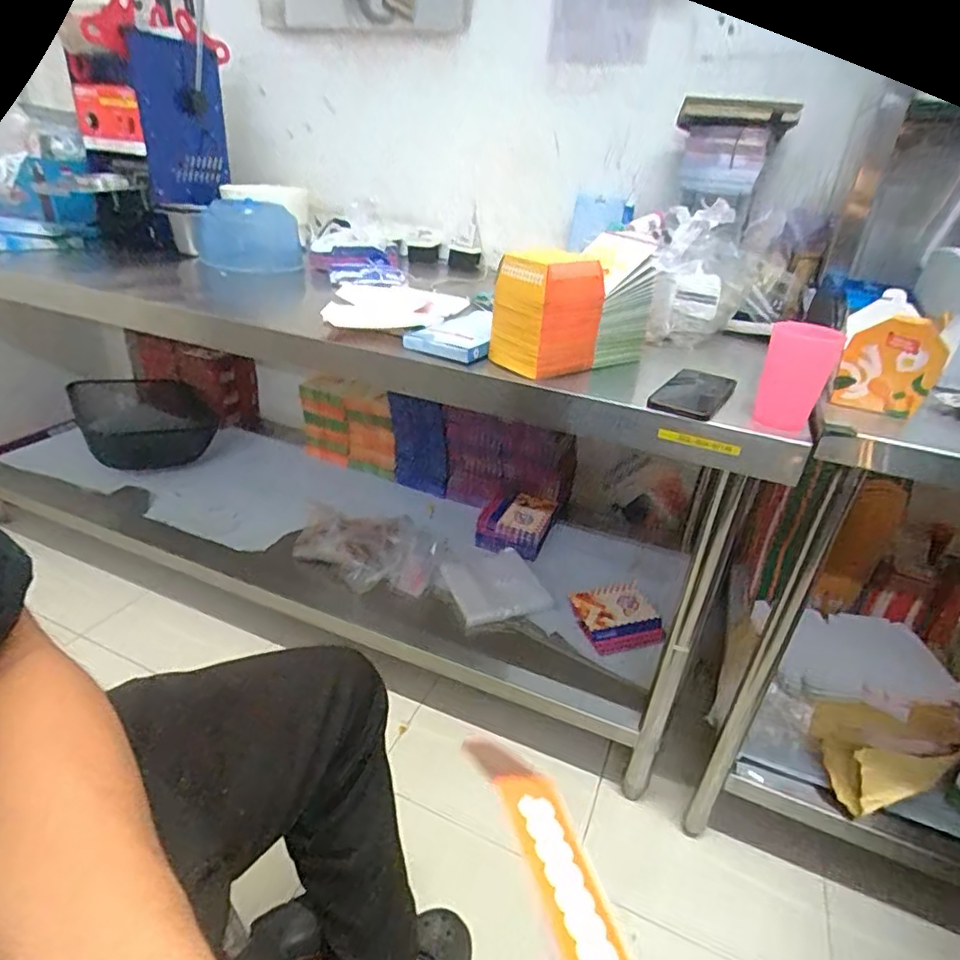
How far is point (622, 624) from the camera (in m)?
1.249
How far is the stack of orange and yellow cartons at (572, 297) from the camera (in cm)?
84.6
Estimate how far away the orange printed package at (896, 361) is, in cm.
68.7
